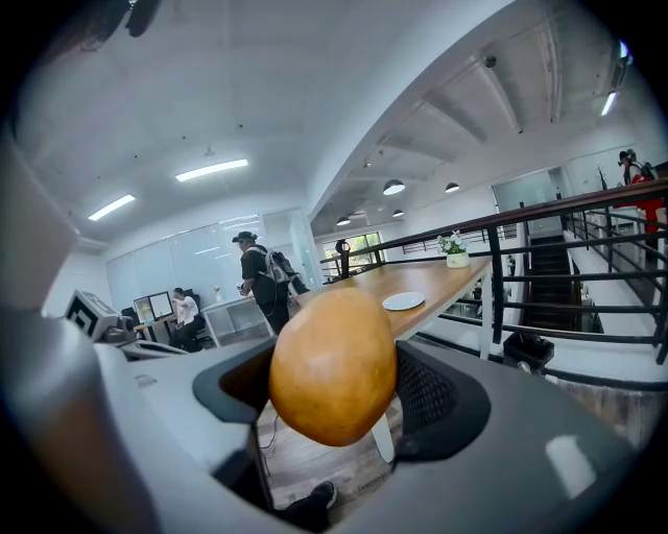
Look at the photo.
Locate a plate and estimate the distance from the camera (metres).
(404, 301), 0.498 m

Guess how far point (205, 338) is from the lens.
I'd estimate 2.350 m.

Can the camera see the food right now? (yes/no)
Yes.

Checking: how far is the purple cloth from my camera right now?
I can't tell, because I don't see any purple cloth.

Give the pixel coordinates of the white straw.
I don't see a white straw.

